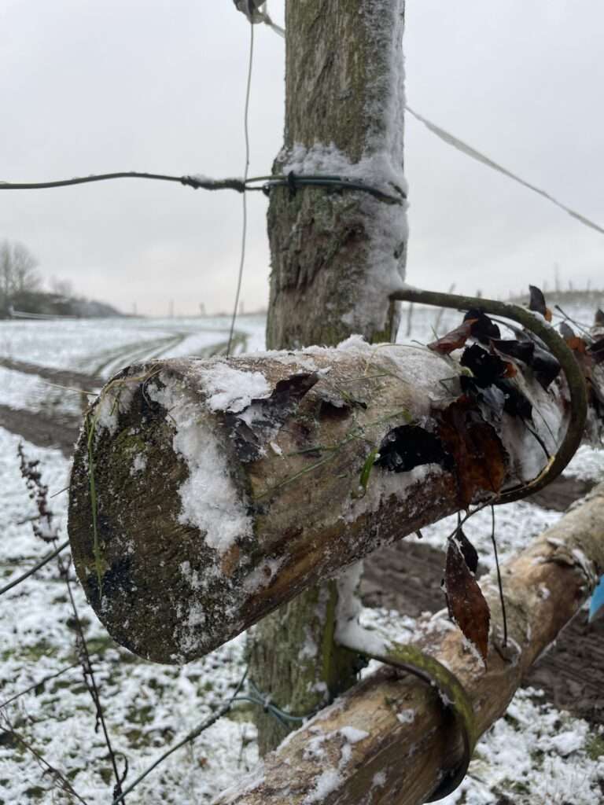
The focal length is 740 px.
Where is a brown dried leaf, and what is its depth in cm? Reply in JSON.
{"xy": [467, 600], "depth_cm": 42.0}
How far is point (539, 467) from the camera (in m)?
0.475
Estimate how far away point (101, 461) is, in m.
0.373
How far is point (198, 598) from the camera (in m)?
0.332
